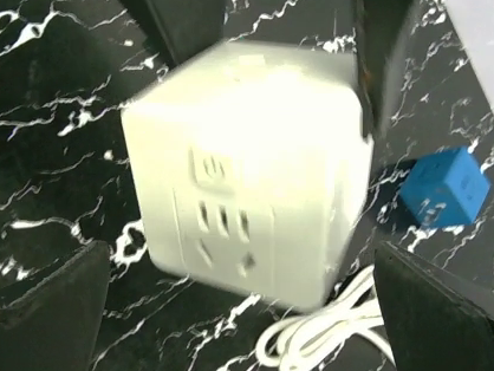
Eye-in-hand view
<question>Do the jaws appear to the left of the small port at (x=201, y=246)? Reply YES or NO.</question>
<answer>NO</answer>
<question>To get to the white plug, does the small port need to travel up or down in the frame?</question>
<answer>up</answer>
